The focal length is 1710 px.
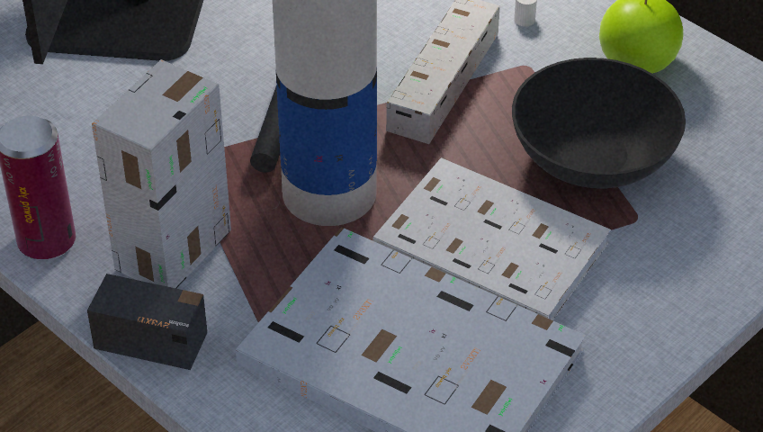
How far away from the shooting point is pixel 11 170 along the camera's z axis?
1454 mm

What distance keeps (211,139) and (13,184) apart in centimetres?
17.4

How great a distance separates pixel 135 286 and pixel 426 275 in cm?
25.3

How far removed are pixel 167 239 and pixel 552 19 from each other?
53.0 centimetres

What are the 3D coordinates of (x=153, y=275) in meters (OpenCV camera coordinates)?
(-0.200, 0.052, 1.496)

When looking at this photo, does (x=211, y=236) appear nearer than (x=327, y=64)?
No

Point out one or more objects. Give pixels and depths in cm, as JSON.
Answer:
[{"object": "book", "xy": [408, 345], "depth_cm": 144.1}]

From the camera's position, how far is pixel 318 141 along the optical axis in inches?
58.66

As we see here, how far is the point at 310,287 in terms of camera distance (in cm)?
148.7

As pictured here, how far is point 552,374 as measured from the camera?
55.89 inches

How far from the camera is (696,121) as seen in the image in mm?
1668

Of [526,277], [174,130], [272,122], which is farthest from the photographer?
[272,122]

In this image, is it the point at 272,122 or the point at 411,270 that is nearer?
the point at 411,270

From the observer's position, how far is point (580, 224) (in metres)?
1.54

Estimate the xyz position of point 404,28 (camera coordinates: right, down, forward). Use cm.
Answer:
(2.4, -19.4, 176.5)

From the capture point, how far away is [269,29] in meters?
1.76

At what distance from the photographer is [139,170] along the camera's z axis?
1.40 meters

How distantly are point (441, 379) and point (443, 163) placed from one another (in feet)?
0.85
